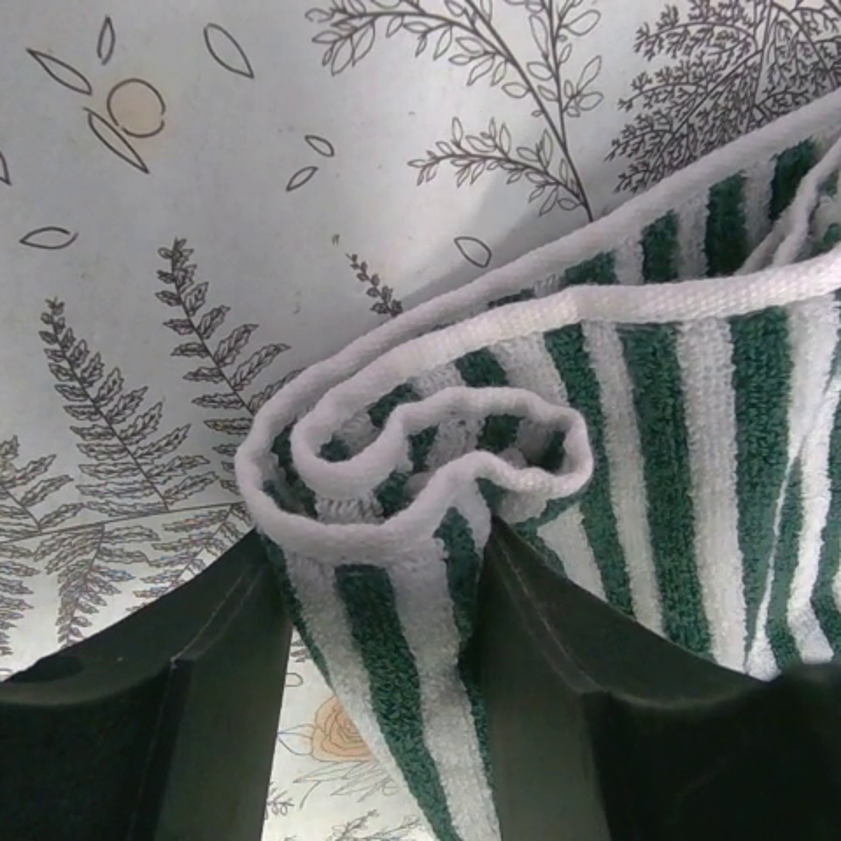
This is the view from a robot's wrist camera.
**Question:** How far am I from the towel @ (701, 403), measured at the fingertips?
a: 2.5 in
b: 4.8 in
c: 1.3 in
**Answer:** a

